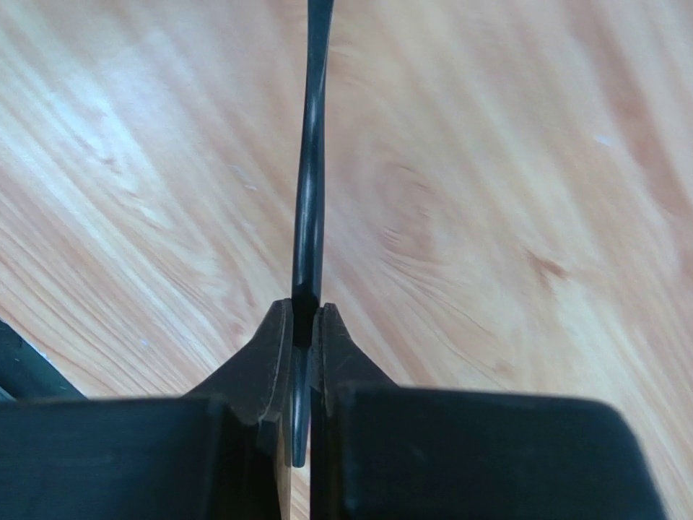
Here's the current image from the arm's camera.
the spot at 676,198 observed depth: 22.5 centimetres.
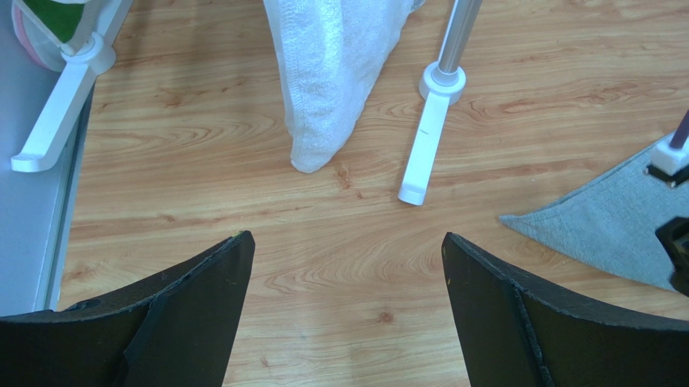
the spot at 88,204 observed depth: 41.4 centimetres.
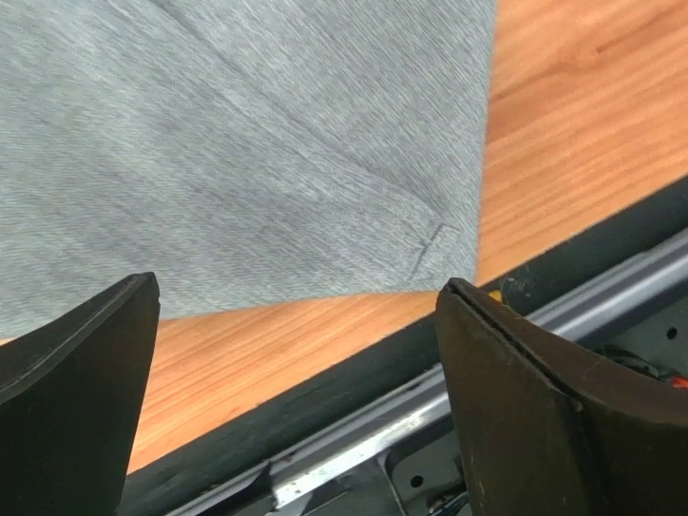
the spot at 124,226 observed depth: 21.8 centimetres.
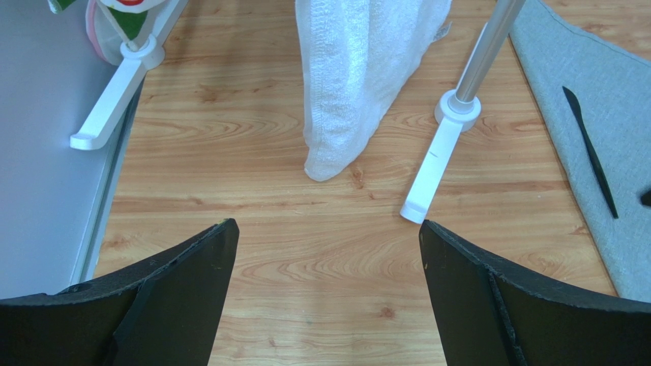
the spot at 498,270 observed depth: 8.8 centimetres.
